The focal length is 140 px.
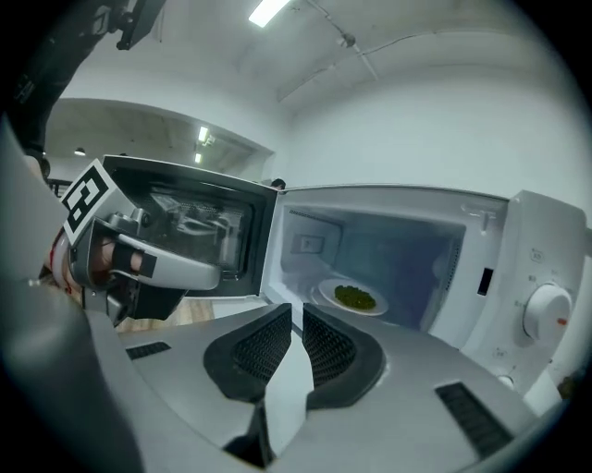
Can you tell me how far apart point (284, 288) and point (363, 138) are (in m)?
1.683

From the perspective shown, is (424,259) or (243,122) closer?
(424,259)

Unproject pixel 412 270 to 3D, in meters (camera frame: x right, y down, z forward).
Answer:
(0.290, 0.085, 0.290)

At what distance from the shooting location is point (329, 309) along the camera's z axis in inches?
3.63

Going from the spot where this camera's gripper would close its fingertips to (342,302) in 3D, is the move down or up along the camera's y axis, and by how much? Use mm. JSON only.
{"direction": "down", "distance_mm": 73}

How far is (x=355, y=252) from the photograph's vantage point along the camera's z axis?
42.0 cm

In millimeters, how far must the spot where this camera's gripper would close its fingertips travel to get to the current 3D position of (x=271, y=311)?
19

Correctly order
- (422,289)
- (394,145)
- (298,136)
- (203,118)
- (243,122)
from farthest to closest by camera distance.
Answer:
(298,136), (243,122), (203,118), (394,145), (422,289)

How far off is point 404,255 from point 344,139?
5.445 ft

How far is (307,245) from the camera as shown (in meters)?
0.394

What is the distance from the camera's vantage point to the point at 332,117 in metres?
1.546

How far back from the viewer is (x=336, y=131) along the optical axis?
1501 millimetres

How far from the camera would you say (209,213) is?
232 millimetres

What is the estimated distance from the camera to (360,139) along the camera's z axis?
4.164 feet

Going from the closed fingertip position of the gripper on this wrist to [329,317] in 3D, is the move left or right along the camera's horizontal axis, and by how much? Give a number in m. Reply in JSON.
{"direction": "right", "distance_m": 0.028}

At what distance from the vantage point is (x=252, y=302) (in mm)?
286

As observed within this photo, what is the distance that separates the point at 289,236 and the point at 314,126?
2236 millimetres

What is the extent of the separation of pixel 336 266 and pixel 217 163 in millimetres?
4930

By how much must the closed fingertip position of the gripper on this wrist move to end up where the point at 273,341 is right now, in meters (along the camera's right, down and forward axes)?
(-0.009, 0.018, -0.026)

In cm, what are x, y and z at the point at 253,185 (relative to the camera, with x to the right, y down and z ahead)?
(-8.1, -9.7, 25.0)

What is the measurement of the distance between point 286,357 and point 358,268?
32.8 centimetres

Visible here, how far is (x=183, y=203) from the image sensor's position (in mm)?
202

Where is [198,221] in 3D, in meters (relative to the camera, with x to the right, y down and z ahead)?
(-0.179, -0.028, 0.224)

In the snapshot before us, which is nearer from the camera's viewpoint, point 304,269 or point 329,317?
point 329,317

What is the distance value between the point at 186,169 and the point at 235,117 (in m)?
2.261

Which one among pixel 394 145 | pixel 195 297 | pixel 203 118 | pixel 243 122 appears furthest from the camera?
pixel 243 122

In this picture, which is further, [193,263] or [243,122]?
[243,122]
